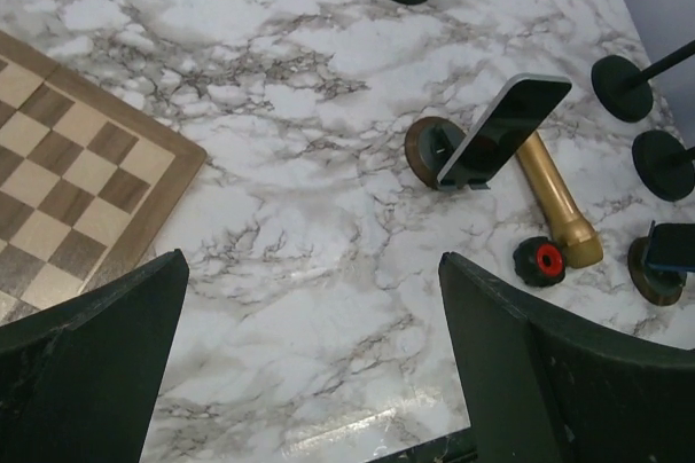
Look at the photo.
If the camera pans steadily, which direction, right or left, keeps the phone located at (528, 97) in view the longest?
right
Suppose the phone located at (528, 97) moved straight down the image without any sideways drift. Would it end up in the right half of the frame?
yes
